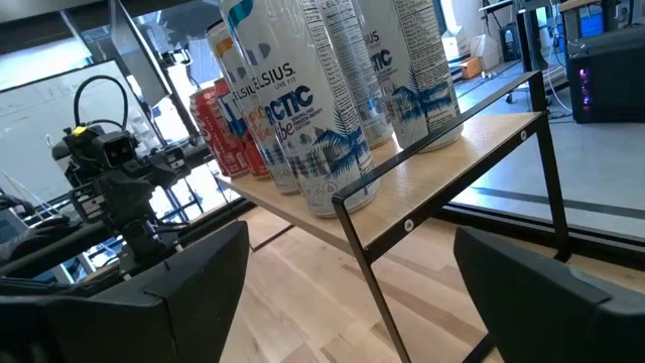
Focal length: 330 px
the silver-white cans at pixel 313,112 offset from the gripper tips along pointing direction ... 128 millimetres.
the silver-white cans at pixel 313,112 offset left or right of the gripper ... Left 20 millimetres.
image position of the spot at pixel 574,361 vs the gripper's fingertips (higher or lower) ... Lower.
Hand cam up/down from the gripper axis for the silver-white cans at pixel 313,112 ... Up.
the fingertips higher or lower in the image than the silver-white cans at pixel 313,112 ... Lower.
